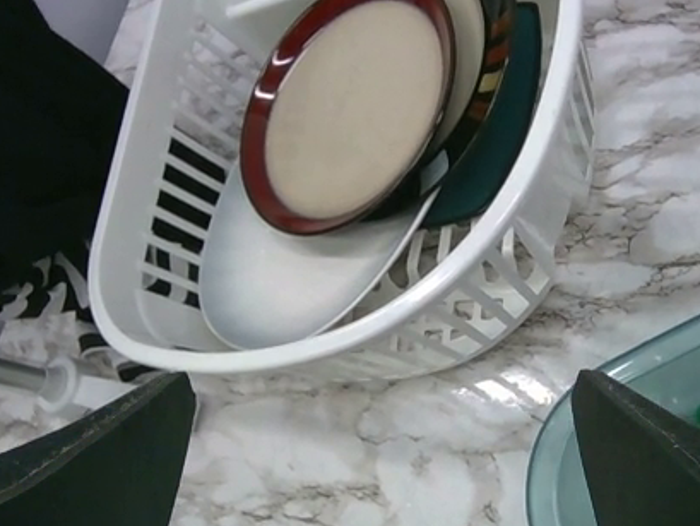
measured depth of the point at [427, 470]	46.1 centimeters
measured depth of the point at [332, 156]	49.5 centimeters
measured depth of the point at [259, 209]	50.8 centimeters
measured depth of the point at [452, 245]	45.0 centimeters
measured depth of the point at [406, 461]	47.2 centimeters
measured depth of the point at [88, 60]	61.8 centimeters
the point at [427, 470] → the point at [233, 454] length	17.8 centimeters
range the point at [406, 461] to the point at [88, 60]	44.2 centimeters
